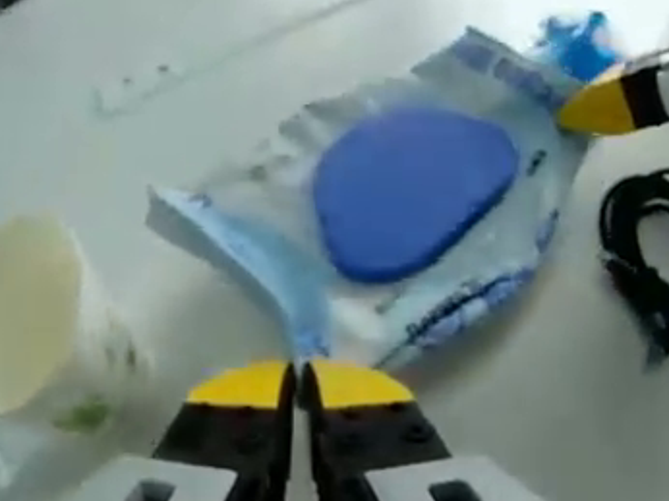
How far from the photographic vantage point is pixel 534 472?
13.3 cm

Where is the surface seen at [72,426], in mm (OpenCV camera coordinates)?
(-84, 63, 108)

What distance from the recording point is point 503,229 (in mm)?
166

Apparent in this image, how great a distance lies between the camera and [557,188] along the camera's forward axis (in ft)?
0.573

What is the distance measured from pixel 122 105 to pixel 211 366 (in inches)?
8.62

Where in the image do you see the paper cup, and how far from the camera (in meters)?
(26,333), 0.099 meters

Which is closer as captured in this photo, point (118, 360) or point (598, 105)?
point (118, 360)

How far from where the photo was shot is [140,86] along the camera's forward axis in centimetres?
28.1

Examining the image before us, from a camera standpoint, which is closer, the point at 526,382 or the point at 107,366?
the point at 107,366

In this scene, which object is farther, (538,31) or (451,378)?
(538,31)

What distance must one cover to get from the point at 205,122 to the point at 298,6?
0.593 feet

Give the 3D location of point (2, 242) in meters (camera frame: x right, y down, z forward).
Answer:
(-0.115, 0.002, 0.110)

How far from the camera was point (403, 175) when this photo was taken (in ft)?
0.561

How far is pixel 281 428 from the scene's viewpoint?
0.272 feet

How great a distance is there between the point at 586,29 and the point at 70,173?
40.1 cm

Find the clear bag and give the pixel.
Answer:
[395,200]

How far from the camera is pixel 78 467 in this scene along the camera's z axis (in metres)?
0.136

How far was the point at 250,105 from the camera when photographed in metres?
0.257

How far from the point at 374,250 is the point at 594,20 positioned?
0.289m
